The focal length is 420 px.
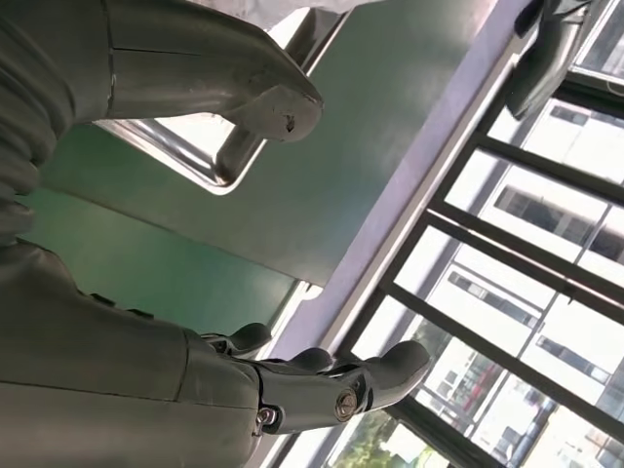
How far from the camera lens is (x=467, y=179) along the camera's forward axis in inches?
102.67

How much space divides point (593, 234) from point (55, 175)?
263.6 cm

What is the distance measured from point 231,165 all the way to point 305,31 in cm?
11.4

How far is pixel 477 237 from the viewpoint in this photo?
8.178 feet

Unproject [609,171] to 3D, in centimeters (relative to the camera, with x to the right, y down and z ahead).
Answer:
(165.9, -35.0, 230.2)

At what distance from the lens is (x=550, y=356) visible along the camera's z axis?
2203mm

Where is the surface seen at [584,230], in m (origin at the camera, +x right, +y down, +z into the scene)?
(1.518, -0.019, 2.303)

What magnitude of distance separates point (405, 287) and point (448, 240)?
1.286 feet

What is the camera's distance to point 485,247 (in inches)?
97.01

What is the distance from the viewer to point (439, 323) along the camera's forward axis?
242.4 centimetres

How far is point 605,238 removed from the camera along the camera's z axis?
2.259 metres

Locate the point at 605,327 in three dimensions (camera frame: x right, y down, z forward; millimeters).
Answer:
(1536, 487, 2149)

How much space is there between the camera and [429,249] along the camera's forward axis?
2.576 metres

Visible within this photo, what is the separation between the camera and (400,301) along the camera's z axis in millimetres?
2527

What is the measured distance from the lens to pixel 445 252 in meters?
2.543
